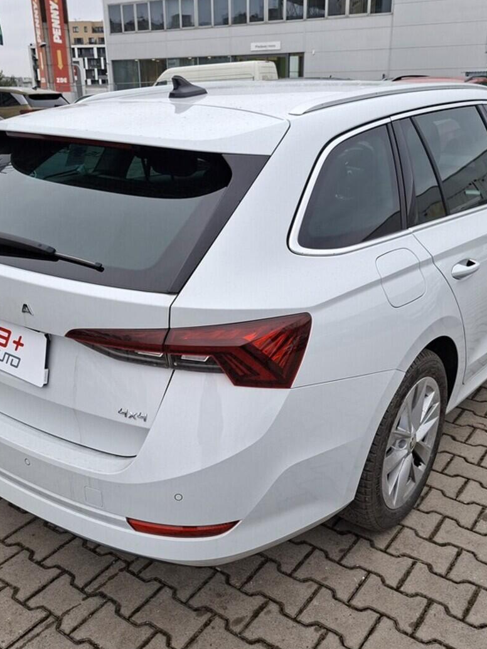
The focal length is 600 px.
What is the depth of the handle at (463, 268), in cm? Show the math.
Edges: (451, 275), (480, 263)
Real span ≈ 10.4 cm
Span in the image = √((480 − 451)² + (275 − 263)²) = 31 px
Distance = focal length × real span / span in the image = 600 × 10.4 / 31 = 201.3 cm
